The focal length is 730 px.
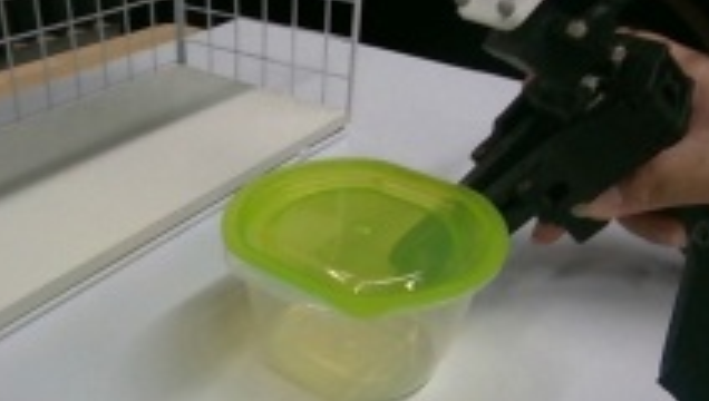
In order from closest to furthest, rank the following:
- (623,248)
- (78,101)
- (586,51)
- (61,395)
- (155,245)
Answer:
(61,395) < (586,51) < (155,245) < (623,248) < (78,101)

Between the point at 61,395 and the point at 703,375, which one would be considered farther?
the point at 61,395

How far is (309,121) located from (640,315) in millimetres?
230

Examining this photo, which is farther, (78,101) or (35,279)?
(78,101)

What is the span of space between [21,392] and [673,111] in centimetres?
27.5

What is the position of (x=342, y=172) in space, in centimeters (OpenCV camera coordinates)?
(-0.6, -1.2, 31.1)

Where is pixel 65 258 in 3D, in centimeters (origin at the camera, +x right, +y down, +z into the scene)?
(-13.5, 2.7, 32.2)

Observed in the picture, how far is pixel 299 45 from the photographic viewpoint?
2.182 ft

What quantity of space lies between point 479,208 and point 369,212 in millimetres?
45

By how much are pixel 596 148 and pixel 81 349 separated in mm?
223

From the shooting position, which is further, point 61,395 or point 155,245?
point 155,245

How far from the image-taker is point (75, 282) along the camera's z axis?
319 millimetres

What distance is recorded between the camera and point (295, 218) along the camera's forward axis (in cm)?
29.8

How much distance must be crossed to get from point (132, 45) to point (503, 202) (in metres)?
0.422

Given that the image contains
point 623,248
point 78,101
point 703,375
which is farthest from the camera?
point 78,101

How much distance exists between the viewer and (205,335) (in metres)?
0.307

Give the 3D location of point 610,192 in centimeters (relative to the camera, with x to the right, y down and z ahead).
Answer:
(10.3, -0.3, 31.7)

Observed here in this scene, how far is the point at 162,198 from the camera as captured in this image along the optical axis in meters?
0.379

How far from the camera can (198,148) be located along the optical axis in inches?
17.14

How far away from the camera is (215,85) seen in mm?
529

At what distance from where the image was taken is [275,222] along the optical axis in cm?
29.1

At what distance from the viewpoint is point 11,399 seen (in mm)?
260

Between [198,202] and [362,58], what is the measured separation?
30.1 centimetres
